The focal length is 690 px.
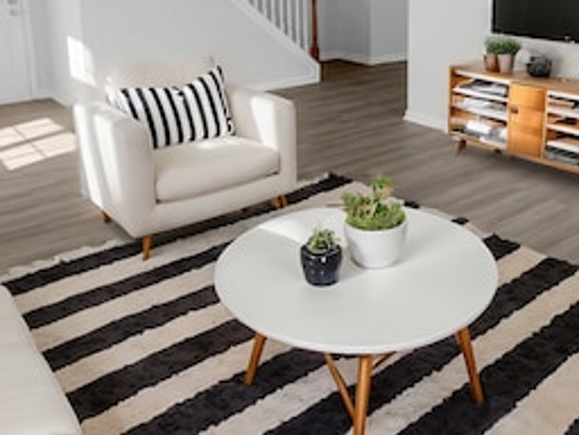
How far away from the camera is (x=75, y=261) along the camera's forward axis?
3.49 metres

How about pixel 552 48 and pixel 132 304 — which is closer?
pixel 132 304

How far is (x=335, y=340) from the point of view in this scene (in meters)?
1.99

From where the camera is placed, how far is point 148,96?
3715 mm

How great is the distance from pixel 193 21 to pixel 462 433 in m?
4.93

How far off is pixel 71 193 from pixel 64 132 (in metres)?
1.56

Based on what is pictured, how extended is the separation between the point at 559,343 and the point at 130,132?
6.78 feet

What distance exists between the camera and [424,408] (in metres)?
2.36

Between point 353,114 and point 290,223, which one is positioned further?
point 353,114

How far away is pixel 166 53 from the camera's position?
622 centimetres

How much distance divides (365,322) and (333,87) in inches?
209

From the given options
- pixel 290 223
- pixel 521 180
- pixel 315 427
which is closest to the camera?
pixel 315 427

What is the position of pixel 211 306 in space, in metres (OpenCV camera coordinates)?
(-0.31, 0.36, 3.03)

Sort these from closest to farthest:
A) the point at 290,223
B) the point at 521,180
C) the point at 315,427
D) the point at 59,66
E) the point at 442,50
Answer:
the point at 315,427
the point at 290,223
the point at 521,180
the point at 442,50
the point at 59,66

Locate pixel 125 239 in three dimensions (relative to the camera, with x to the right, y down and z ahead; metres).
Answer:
(-0.82, 0.09, 3.73)

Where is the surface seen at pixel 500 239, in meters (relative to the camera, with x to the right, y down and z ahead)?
(1.11, 0.10, 3.53)

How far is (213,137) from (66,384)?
1666 mm

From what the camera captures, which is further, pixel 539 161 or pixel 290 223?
pixel 539 161

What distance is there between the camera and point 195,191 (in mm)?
3497

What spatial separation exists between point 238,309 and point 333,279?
316 millimetres

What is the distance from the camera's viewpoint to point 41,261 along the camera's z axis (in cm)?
351

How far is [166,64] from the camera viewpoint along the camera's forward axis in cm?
395

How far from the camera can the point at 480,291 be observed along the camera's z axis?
218cm
